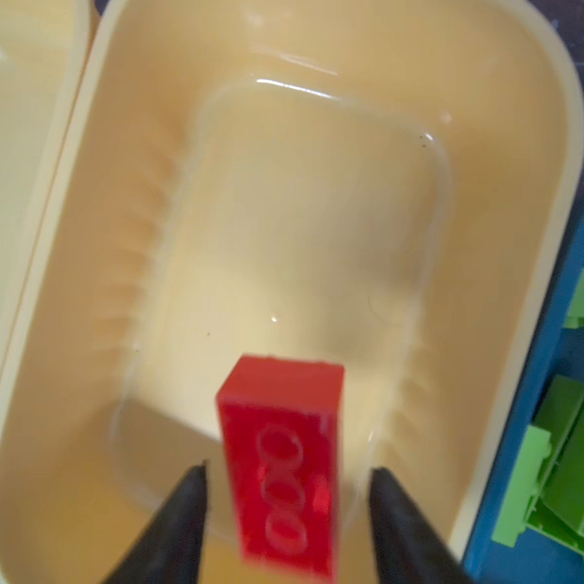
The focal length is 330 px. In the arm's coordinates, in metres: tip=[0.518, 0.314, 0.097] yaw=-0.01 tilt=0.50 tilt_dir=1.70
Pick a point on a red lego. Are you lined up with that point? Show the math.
Red lego: pixel (284, 455)
Going straight down, the gripper lands at: (280, 482)
Gap right in the image ~ 0.002 m
Gap up in the image ~ 0.012 m
Image right, in the arm's axes = (cos(yaw), sin(yaw)) = (cos(-0.01), sin(-0.01)) = (1.000, -0.010)
Image up, in the arm's axes = (-sin(yaw), cos(yaw)) = (0.010, 1.000)
Move = gap right * image right + gap up * image up = 0.002 * (1.000, -0.010) + 0.012 * (0.010, 1.000) = (0.002, 0.012) m
Target = tip + move = (0.518, 0.314) + (0.002, 0.012) = (0.520, 0.326) m
Distance to move = sqrt(0.002**2 + 0.012**2) = 0.012 m
Lined up (within 0.02 m)? 0.012 < 0.02, so yes
